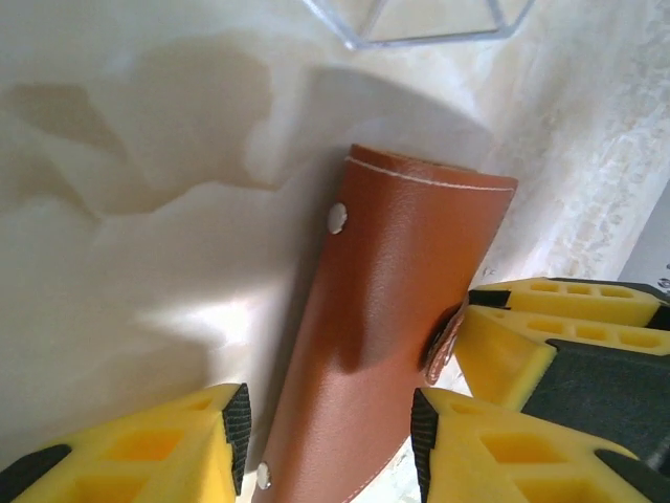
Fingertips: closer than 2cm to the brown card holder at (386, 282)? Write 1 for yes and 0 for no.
0
